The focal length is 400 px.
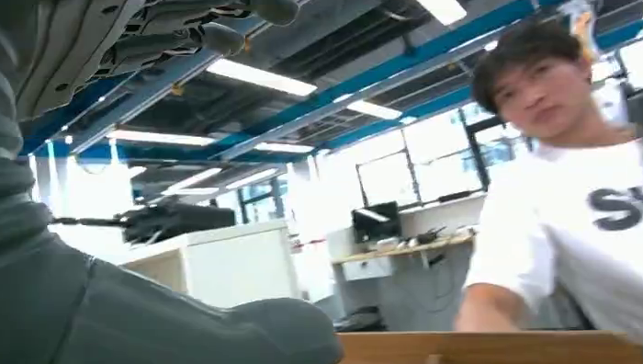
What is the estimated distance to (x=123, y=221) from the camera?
2.059ft

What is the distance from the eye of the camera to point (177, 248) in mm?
517

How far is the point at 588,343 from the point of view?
19.0cm

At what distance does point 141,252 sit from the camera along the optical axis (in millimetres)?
577

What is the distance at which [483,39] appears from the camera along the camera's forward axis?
2975 millimetres

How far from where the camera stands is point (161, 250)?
1.770ft

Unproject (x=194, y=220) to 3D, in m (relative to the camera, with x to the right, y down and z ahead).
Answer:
(-0.199, 0.059, 0.611)

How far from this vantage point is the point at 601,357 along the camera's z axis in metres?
0.186

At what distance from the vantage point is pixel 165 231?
60.3 cm

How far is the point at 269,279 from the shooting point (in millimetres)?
610
